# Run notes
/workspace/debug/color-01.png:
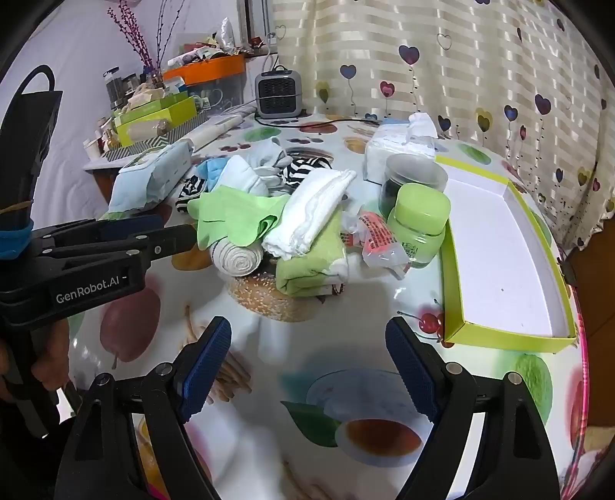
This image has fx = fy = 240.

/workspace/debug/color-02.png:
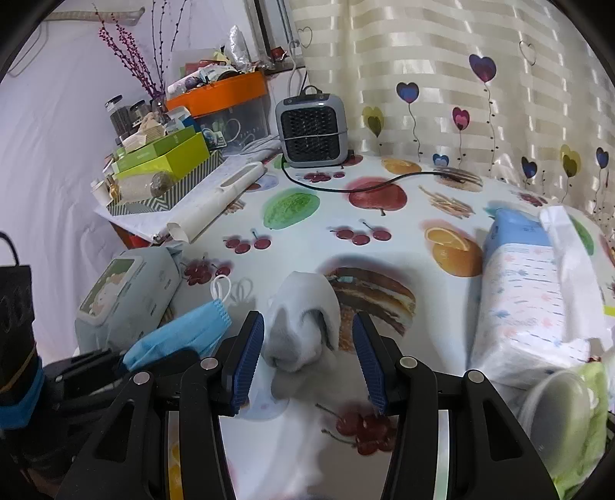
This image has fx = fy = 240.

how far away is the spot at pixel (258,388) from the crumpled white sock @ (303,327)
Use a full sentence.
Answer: The crumpled white sock @ (303,327) and the spot at pixel (258,388) sit about 0.071 meters from each other.
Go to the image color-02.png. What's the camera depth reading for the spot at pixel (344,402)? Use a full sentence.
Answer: From where the picture was taken, the spot at pixel (344,402) is about 0.143 meters away.
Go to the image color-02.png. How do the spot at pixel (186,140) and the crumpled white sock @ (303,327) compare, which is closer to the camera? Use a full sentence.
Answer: Comparing the spot at pixel (186,140) with the crumpled white sock @ (303,327), the nearer to the camera is the crumpled white sock @ (303,327).
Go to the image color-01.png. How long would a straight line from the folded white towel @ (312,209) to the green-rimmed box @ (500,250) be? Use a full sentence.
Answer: The folded white towel @ (312,209) and the green-rimmed box @ (500,250) sit about 0.228 meters from each other.
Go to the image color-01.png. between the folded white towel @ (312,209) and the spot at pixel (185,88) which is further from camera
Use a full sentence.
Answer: Of the folded white towel @ (312,209) and the spot at pixel (185,88), the more remote from the camera is the spot at pixel (185,88).
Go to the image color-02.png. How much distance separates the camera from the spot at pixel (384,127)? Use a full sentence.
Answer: From where the picture was taken, the spot at pixel (384,127) is about 0.441 meters away.
